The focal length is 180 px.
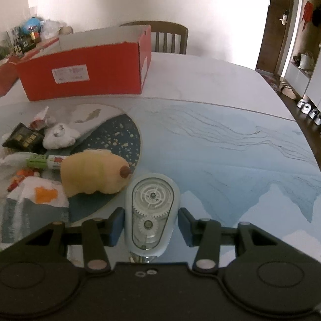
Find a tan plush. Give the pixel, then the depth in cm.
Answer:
(94, 173), 17.5 cm

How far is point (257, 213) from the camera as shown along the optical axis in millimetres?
186

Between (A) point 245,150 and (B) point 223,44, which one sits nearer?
(A) point 245,150

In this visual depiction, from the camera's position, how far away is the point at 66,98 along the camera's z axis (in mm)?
334

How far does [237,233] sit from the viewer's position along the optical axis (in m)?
0.083

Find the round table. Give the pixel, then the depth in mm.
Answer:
[230, 147], 250 mm

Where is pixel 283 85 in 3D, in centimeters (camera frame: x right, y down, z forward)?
(170.0, -104.5, 197.1)

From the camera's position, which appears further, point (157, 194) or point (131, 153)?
point (131, 153)

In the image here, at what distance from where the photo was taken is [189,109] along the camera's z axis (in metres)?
0.306

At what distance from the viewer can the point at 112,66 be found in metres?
0.284

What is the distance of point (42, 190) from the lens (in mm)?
160

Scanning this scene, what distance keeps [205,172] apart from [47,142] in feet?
0.718

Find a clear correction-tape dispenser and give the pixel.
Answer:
(150, 212)

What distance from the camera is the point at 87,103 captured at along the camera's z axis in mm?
318

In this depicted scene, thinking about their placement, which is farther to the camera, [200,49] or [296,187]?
[200,49]

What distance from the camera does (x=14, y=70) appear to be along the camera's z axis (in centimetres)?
44.7

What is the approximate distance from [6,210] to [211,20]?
1.241 meters

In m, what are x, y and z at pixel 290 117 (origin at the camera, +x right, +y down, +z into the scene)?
(0.282, -0.095, 0.318)

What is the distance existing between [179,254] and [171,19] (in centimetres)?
119.1

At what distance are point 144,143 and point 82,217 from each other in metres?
0.126
